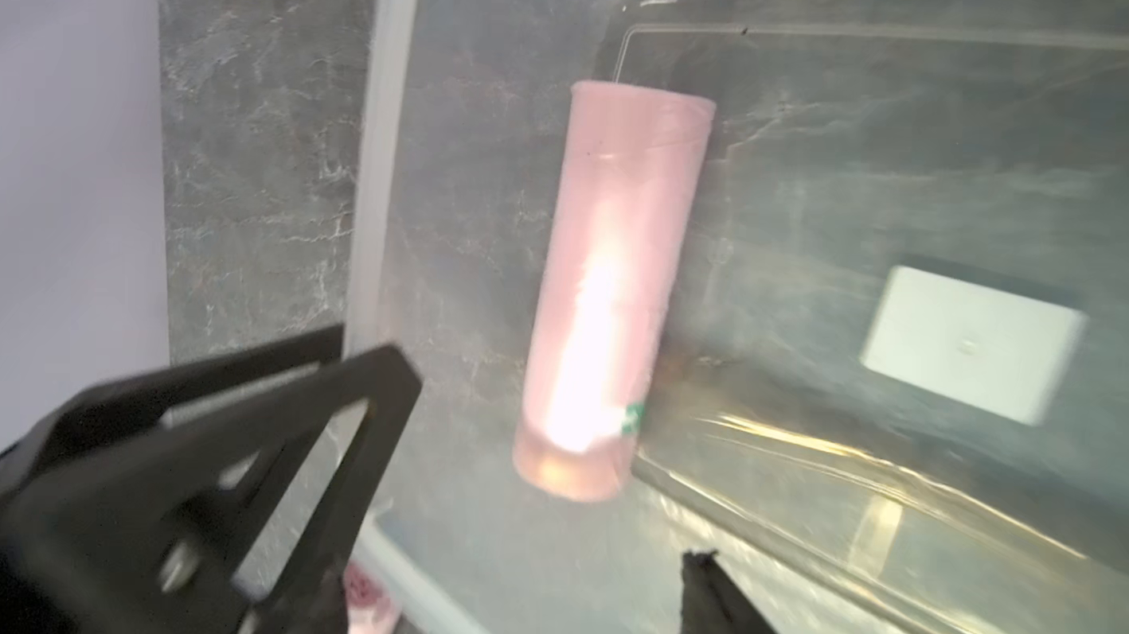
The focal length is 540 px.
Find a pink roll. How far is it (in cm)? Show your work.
Location: (639, 130)
Opposite edges: (577, 500), (645, 88)
Apparent size = √((645 - 577)² + (500 - 88)²) = 418 px
Actual size ≈ 11.8 cm
Distance from the camera = focal length × actual size / apparent size = 540 × 11.8 / 418 = 15.2 cm
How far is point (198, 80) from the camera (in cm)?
35.0
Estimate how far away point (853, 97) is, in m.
0.153
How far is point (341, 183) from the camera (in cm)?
28.2
